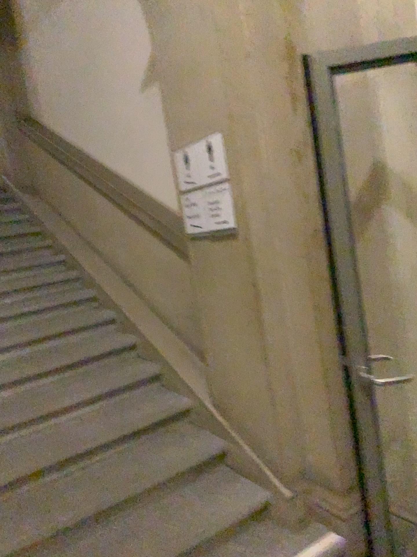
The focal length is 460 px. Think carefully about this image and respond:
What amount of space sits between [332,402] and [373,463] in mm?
395

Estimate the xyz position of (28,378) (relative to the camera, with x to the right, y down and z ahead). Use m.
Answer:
(-1.09, 0.64, 2.80)

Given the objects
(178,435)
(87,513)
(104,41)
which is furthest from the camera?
(104,41)

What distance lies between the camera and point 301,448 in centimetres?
220

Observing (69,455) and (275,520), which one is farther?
(69,455)

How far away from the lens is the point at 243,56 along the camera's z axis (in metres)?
1.99

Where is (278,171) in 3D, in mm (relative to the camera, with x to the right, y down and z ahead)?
(304, -433, 1991)

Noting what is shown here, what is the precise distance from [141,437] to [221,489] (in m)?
0.54

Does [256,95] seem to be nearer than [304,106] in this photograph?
No

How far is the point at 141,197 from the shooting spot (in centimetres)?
303

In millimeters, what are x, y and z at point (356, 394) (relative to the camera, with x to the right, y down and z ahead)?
(645, 526, 2002)

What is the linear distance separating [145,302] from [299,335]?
4.96ft

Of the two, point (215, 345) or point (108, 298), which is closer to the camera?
point (215, 345)

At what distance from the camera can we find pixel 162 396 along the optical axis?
282 centimetres

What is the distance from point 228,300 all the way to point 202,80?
993 mm

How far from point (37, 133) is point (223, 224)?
326cm

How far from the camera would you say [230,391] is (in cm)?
233

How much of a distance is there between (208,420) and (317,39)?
1.93 metres

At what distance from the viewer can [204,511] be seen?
213 cm

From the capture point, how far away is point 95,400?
2750 mm

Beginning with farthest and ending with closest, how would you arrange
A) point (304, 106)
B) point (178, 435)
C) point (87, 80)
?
1. point (87, 80)
2. point (178, 435)
3. point (304, 106)

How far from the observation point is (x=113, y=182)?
331 centimetres

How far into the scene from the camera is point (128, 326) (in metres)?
3.21
